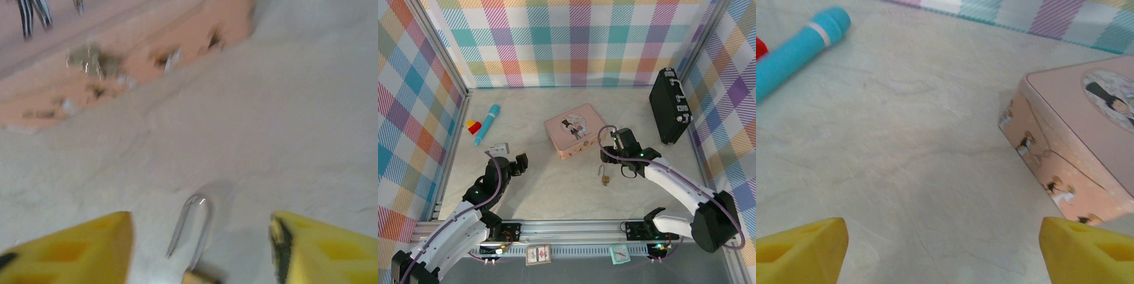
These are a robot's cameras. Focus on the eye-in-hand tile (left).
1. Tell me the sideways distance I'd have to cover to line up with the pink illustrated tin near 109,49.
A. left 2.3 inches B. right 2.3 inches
A
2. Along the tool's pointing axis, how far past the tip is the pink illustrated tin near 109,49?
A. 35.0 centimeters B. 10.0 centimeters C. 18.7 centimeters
B
